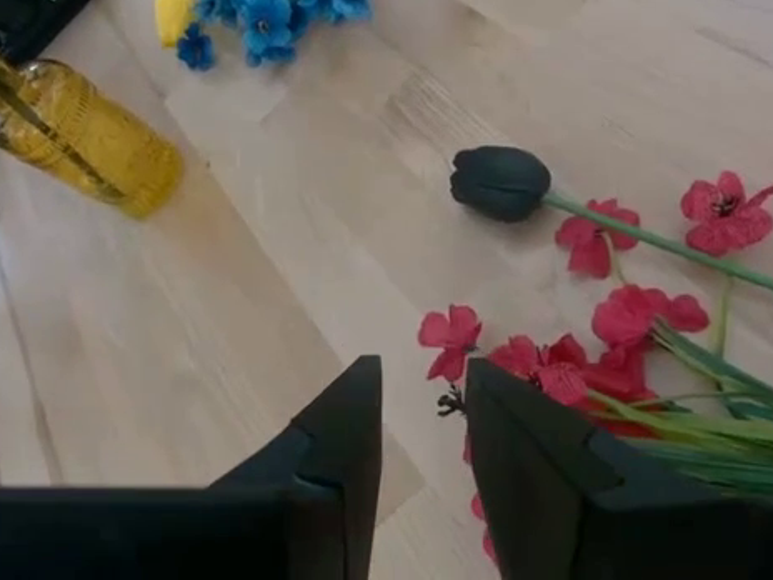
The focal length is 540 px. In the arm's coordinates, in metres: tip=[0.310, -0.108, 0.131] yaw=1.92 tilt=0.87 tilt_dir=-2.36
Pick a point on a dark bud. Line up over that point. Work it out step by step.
Dark bud: pixel (500, 180)
Spot straight below the gripper: (549, 444)
Offset right in the picture ~ -0.004 m
Offset up in the picture ~ 0.112 m
Picture right, in the arm's axes = (cos(yaw), sin(yaw)) = (cos(1.92), sin(1.92)) = (-0.342, 0.940)
Picture up, in the arm's axes = (-sin(yaw), cos(yaw)) = (-0.940, -0.342)
Move = offset right * picture right + offset up * picture up = -0.004 * (-0.342, 0.940) + 0.112 * (-0.940, -0.342) = (-0.104, -0.042) m
New position = tip + move = (0.310, -0.108) + (-0.104, -0.042) = (0.206, -0.150) m
Length of the move = sqrt((-0.104)**2 + (-0.042)**2) = 0.112 m
Lined up before the move (within 0.02 m)? 0.112 >= 0.02, so no
